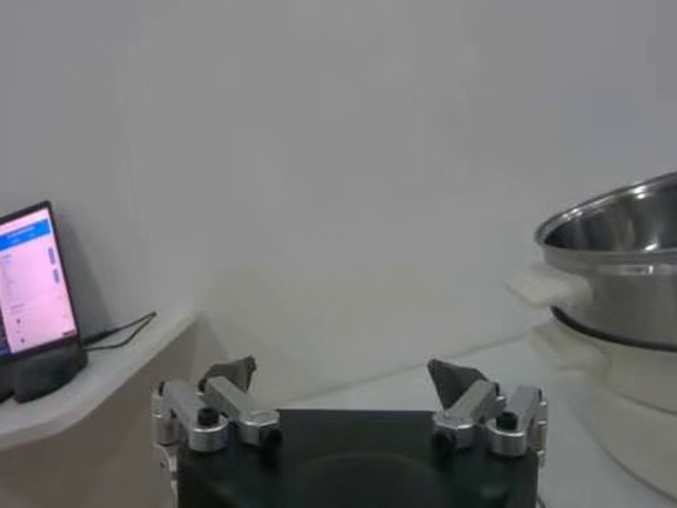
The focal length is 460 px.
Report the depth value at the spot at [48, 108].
The camera sees the spot at [48, 108] at a depth of 73.3 centimeters.

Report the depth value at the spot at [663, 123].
The camera sees the spot at [663, 123] at a depth of 65.8 centimeters.

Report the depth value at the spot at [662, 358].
The camera sees the spot at [662, 358] at a depth of 31.6 centimeters.

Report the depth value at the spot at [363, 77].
The camera sees the spot at [363, 77] at a depth of 68.4 centimeters.

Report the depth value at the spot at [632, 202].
The camera sees the spot at [632, 202] at a depth of 49.0 centimeters.

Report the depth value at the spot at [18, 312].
The camera sees the spot at [18, 312] at a depth of 74.0 centimeters.

